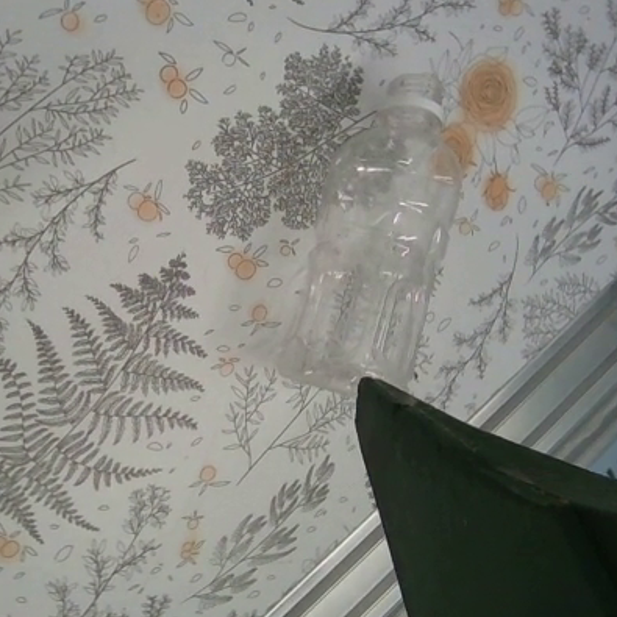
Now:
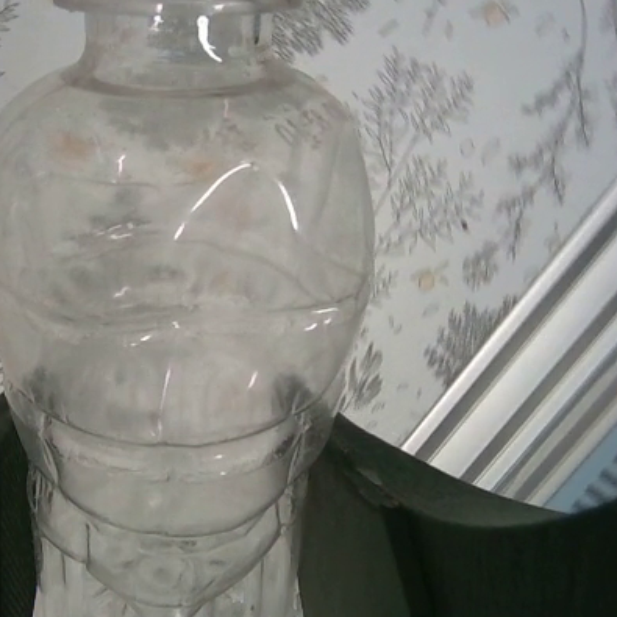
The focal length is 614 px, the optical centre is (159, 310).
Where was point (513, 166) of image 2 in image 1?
[456, 341]
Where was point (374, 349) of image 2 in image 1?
[329, 460]
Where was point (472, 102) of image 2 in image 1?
[440, 284]
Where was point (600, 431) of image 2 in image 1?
hidden
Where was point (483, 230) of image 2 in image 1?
[427, 383]
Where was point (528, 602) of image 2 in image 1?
on the gripper
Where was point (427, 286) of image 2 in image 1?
hidden
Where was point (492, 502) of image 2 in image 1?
on the gripper
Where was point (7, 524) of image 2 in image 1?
on the gripper
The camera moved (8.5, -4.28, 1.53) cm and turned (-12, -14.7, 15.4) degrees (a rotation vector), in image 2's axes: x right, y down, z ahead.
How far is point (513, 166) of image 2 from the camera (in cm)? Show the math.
In image 1: (456, 341)
Lens distortion: small
Corrected for the turn = (456, 341) rotated by (12, 14.7, -15.4) degrees = (673, 83)
Disparity in x = 673 - 513 = 160 px
Pixels from centre = 673 - 159 = 514 px
Depth = (focal length * move right - pixels from centre * move ahead) / disparity = (614 * 8.5 - 514 * 1.53) / 160 = (5219 - 786.42) / 160 = 4432.58 / 160 = 27.7 cm
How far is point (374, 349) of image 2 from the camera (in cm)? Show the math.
In image 1: (329, 460)
Lens distortion: small
Corrected for the turn = (329, 460) rotated by (12, 14.7, -15.4) degrees = (529, 262)
Disparity in x = 529 - 374 = 155 px
Pixels from centre = 529 - 159 = 370 px
Depth = (focal length * move right - pixels from centre * move ahead) / disparity = (614 * 8.5 - 370 * 1.53) / 155 = (5219 - 566.1) / 155 = 4652.9 / 155 = 30.0 cm
